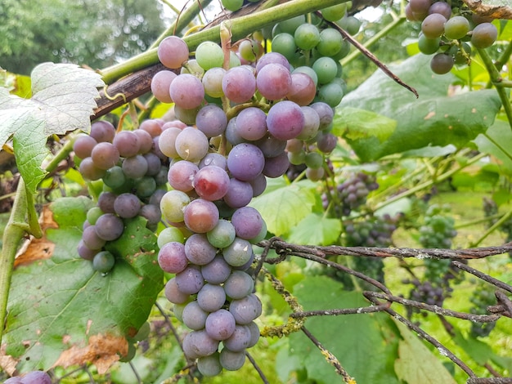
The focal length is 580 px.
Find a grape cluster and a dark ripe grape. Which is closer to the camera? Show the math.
Grape cluster: pixel (120, 182), depth ≈ 31.5 cm
Dark ripe grape: pixel (285, 120), depth ≈ 23.6 cm
Depths: 23.6 < 31.5
Answer: dark ripe grape
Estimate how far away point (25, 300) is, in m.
0.308
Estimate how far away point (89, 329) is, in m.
0.299
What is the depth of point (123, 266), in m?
0.320
